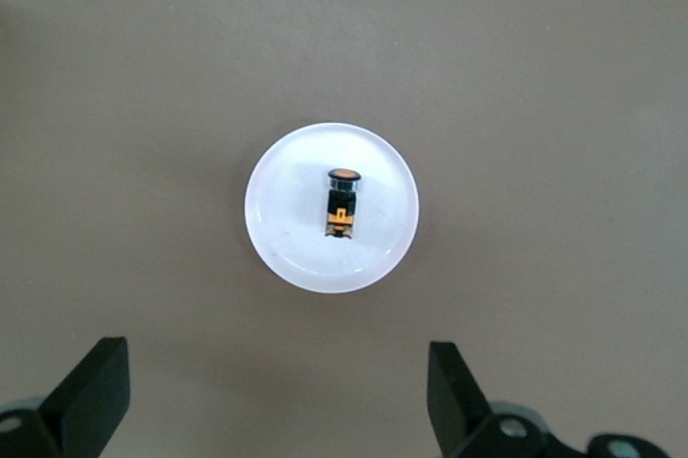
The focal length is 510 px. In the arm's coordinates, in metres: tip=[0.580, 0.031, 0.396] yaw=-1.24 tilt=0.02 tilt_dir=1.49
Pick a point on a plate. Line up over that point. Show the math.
Plate: at (289, 238)
Where the gripper would land: (311, 184)
Error right in the image ≈ -0.026 m
Error up in the image ≈ -0.061 m
Image right, in the arm's axes = (cos(yaw), sin(yaw)) = (cos(-1.24), sin(-1.24)) = (0.325, -0.946)
Image up, in the arm's axes = (-sin(yaw), cos(yaw)) = (0.946, 0.325)
Move = error right · image right + error up · image up = -0.026 · (0.325, -0.946) + (-0.061) · (0.946, 0.325) = (-0.066, 0.005) m
New position = tip + move = (0.580, 0.031) + (-0.066, 0.005) = (0.514, 0.036) m
Distance to move = √((-0.066)² + 0.005²) = 0.066 m
Lined up before moving (within 0.02 m)? 0.066 ≥ 0.02, so no
